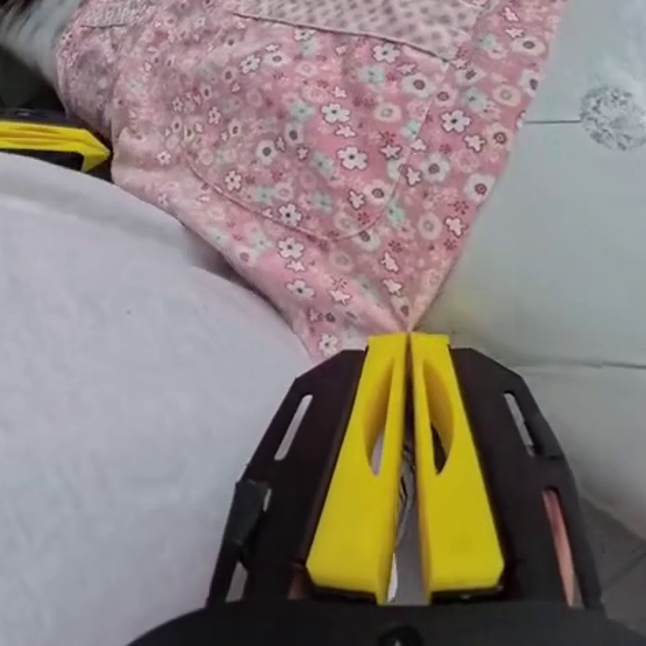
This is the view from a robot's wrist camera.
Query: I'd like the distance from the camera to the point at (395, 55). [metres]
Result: Roughly 0.148 m.
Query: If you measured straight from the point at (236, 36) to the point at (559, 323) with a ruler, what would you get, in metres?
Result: Roughly 0.230 m.
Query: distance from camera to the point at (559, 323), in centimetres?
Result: Roughly 13.5 cm.
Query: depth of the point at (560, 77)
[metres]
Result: Roughly 0.124 m.
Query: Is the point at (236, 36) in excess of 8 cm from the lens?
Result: Yes.
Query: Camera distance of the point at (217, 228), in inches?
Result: Roughly 8.0 in.
